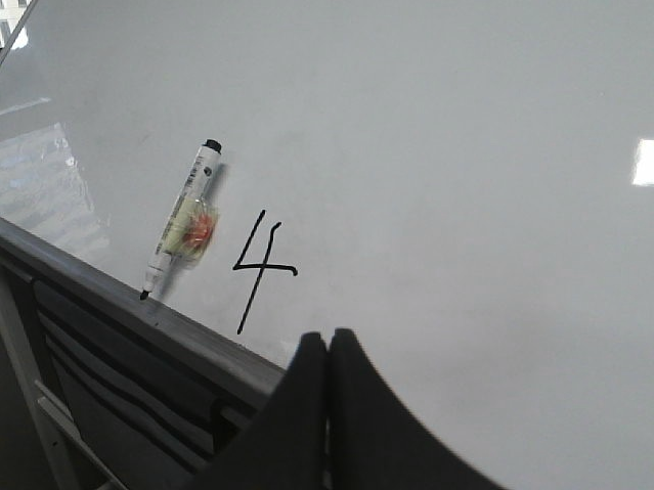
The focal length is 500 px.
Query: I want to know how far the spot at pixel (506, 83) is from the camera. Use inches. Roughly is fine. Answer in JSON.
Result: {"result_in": 12}
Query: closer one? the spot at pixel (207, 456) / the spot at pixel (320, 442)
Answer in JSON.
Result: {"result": "spot at pixel (320, 442)"}
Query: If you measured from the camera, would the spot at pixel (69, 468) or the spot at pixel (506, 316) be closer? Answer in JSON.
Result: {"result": "spot at pixel (506, 316)"}
